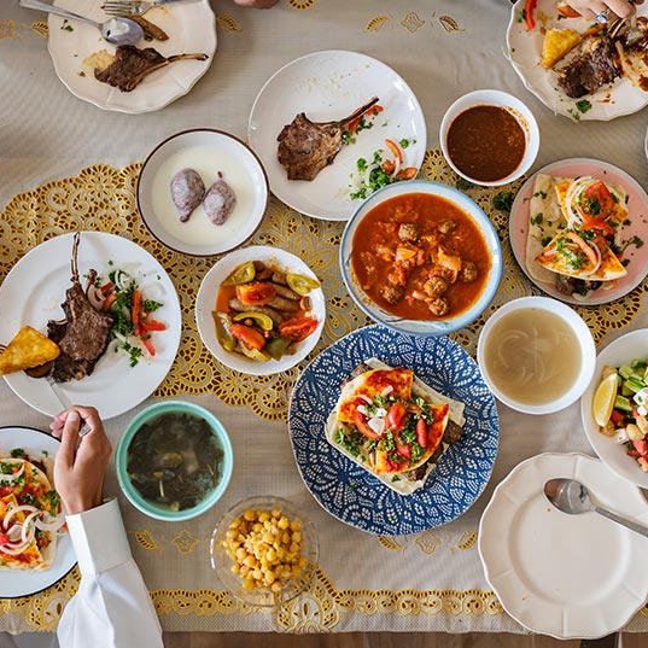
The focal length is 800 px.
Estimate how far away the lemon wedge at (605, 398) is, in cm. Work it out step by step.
Edges: (613, 369), (598, 427)
Physical size ~ 17.1 cm
Size in pixels = sqrt((613 - 598)**2 + (427 - 369)**2) = 60 px
Depth = focal length * physical size / size in pixels = 800 * 17.1 / 60 = 228.0 cm
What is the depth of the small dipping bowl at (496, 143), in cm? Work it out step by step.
Edges: (439, 138), (540, 138)
Physical size ~ 30.4 cm
Size in pixels = 540 - 439 = 101 px
Depth = focal length * physical size / size in pixels = 800 * 30.4 / 101 = 240.8 cm
